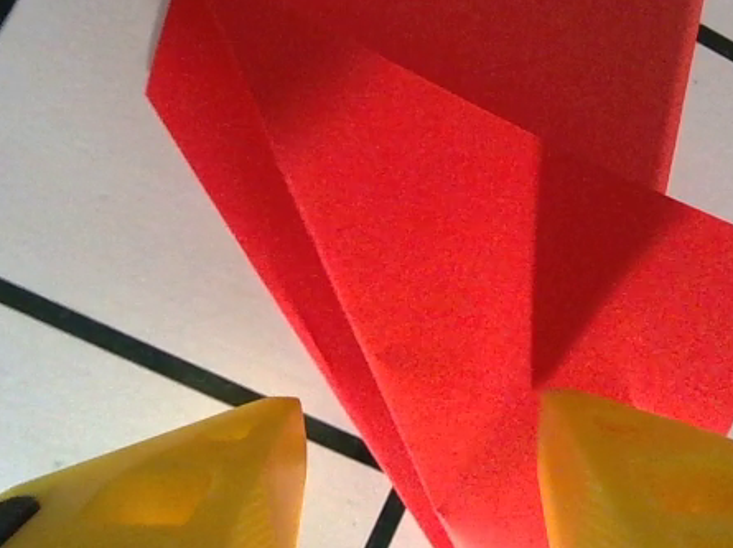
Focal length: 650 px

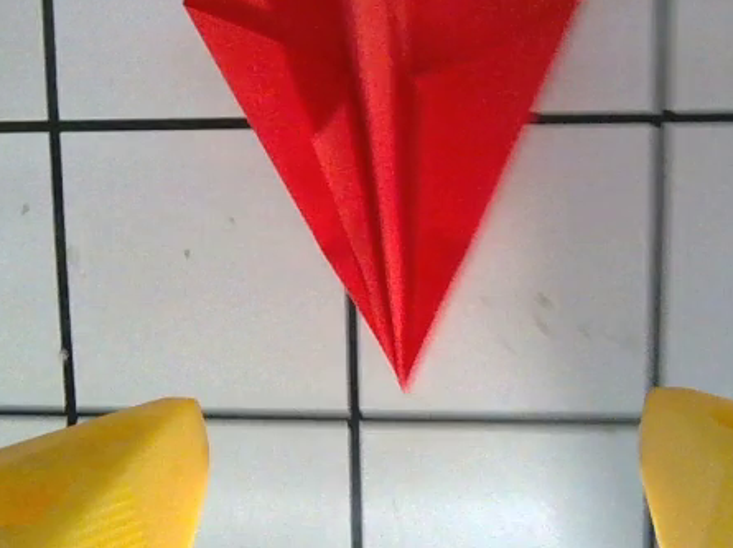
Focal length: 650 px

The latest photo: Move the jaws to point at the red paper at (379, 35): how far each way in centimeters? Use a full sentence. Centering the claw on the red paper at (379, 35) means moving it 1.0 cm left and 2.7 cm up.
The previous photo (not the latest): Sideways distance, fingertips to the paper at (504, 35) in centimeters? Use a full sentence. Relative to the jaws, the side-to-side position of the paper at (504, 35) is 1.6 cm right.
